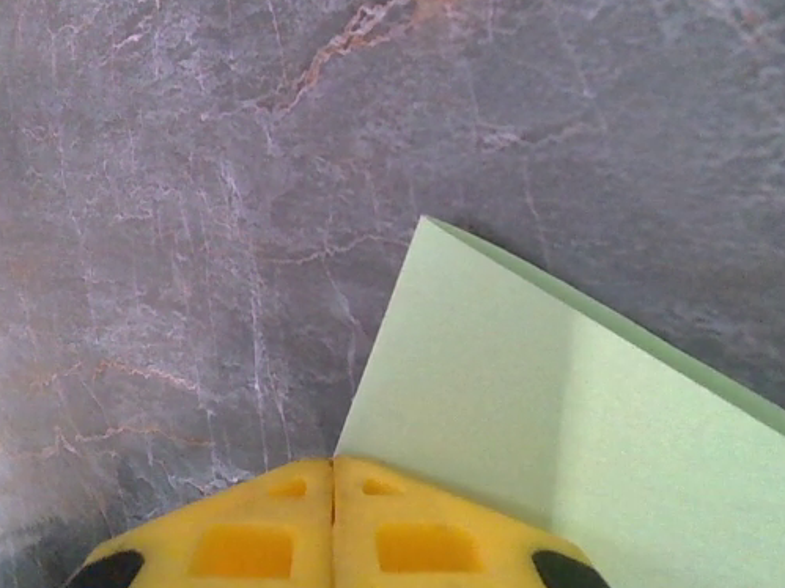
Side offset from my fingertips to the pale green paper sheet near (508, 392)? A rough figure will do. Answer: It's 2 cm to the right.
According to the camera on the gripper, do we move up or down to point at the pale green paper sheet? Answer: Up, in its own frame.
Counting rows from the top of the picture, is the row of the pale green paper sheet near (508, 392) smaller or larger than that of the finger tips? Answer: The row number is smaller for the pale green paper sheet near (508, 392).
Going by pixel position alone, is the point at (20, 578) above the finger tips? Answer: No.
